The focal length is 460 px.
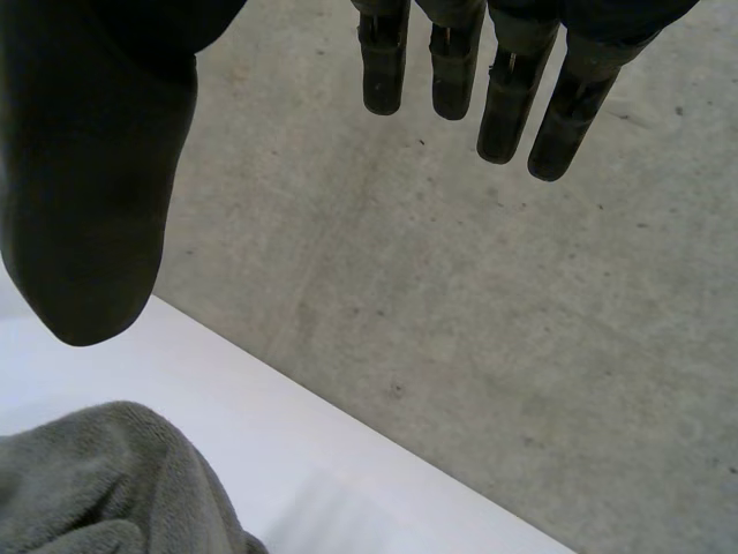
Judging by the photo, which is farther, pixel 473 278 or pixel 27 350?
pixel 473 278

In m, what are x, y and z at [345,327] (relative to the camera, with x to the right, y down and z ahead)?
(-0.031, 0.085, 0.717)

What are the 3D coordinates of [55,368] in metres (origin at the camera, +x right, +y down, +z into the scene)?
(-0.350, 0.108, 0.510)

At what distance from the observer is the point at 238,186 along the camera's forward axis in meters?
0.754

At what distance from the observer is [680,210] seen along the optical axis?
58.8 centimetres

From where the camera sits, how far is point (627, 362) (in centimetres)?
61.3

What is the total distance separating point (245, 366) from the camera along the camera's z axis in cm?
71.2

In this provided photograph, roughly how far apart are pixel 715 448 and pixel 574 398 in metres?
0.179

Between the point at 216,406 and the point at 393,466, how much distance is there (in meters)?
0.259

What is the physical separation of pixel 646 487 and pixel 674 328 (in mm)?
221

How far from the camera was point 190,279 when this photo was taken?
30.90 inches

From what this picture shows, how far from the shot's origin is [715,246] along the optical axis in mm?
579

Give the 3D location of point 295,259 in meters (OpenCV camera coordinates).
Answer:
(-0.111, -0.023, 0.734)

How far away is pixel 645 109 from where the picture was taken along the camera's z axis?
23.35 inches

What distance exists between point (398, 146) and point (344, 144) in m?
0.086

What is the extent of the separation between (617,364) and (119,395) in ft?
2.082

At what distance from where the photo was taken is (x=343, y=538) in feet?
1.578

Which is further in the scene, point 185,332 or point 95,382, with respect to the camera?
point 185,332

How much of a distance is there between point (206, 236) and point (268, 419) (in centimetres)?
33.8

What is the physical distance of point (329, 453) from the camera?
0.602 metres
